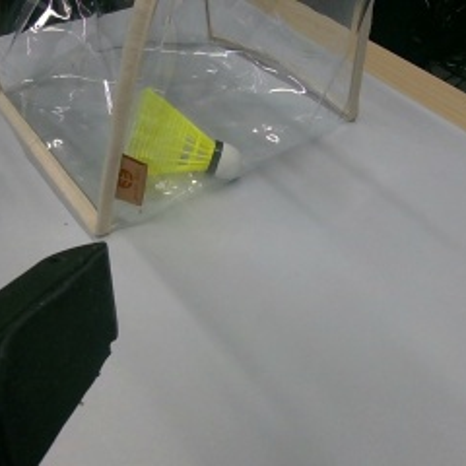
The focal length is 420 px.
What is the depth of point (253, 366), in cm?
23.4
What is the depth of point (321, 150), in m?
0.36
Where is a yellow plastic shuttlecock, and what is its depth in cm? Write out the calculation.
Location: (169, 146)
Opposite edges: (162, 174), (195, 126)
Apparent size = √((195 - 162)² + (174 - 126)²) = 58 px
Actual size ≈ 4.3 cm
Depth = focal length · actual size / apparent size = 420 · 4.3 / 58 = 31.1 cm
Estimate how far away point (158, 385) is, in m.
0.22
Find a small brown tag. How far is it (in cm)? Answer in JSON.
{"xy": [133, 169], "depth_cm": 26.2}
